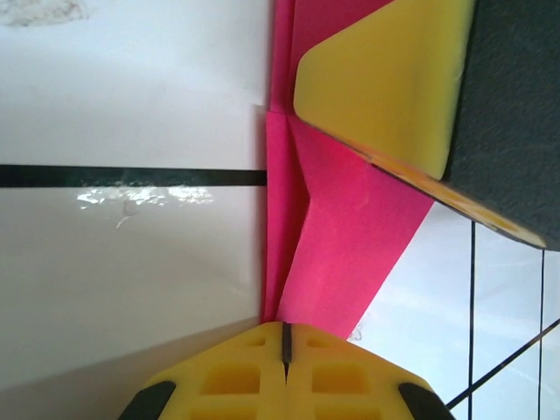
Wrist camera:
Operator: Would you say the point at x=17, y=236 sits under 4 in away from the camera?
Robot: yes
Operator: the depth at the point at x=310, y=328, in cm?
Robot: around 8.6 cm
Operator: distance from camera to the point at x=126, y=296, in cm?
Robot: around 7.3 cm
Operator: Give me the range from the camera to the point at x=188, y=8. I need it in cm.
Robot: around 7.8 cm
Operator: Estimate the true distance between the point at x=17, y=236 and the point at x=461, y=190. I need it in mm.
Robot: around 76 mm
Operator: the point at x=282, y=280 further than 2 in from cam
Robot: yes
